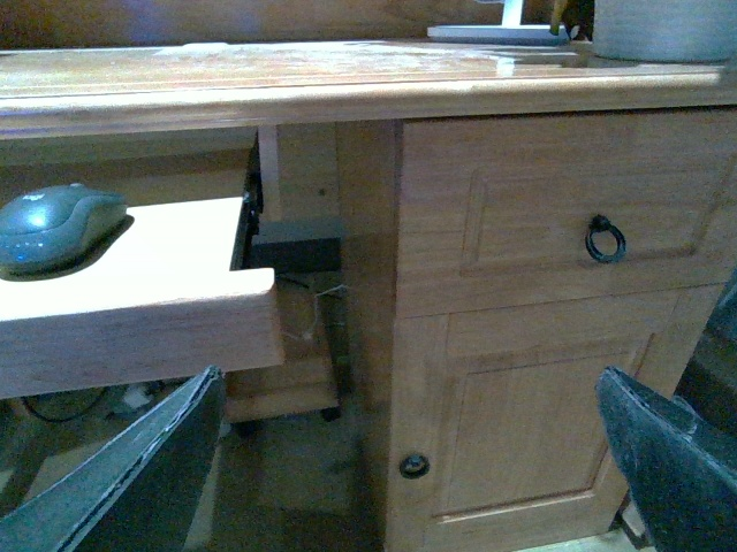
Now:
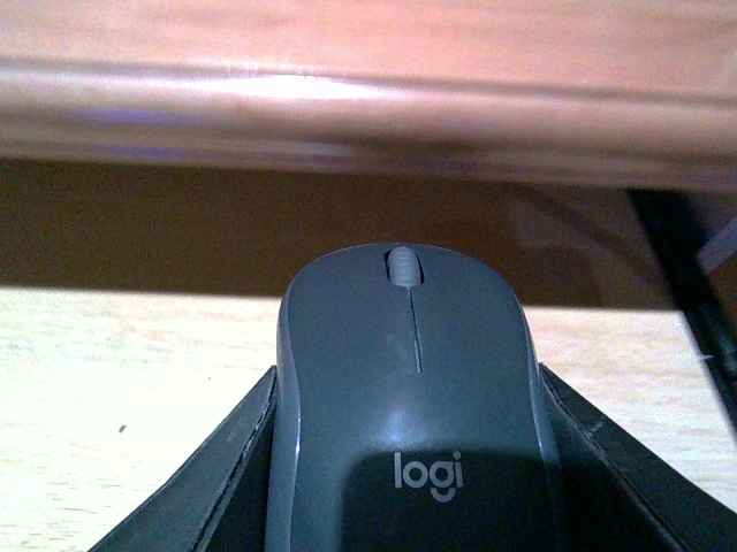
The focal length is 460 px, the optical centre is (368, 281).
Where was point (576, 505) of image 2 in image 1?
on the gripper
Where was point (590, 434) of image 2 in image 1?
on the gripper
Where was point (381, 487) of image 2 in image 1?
out of view
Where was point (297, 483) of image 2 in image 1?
out of view
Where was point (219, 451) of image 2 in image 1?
on the gripper
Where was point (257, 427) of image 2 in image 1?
on the gripper
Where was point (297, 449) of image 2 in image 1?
out of view
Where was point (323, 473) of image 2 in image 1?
out of view
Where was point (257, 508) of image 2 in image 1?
on the gripper
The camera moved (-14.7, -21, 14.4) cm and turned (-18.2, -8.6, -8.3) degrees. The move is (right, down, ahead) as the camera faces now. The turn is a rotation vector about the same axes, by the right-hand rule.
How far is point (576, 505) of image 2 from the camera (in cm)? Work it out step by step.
Match in image 1: it moves with the camera, so can't triangulate
Estimated depth ~ 8.0 cm
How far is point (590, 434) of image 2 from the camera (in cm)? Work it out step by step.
Match in image 1: it moves with the camera, so can't triangulate
Estimated depth ~ 7.6 cm
